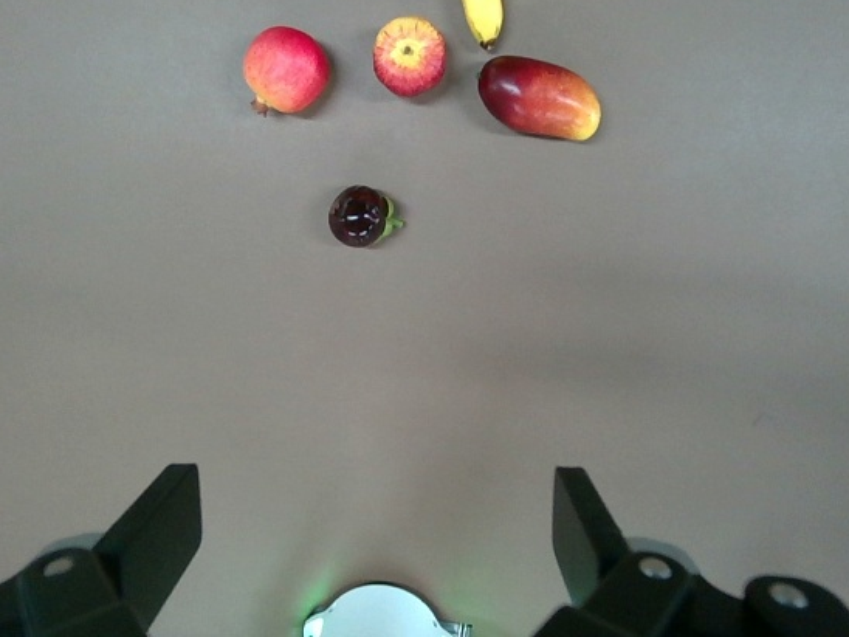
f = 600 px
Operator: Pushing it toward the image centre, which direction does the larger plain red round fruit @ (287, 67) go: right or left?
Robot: Right.
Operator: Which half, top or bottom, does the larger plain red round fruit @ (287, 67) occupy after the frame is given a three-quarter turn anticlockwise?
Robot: Top.
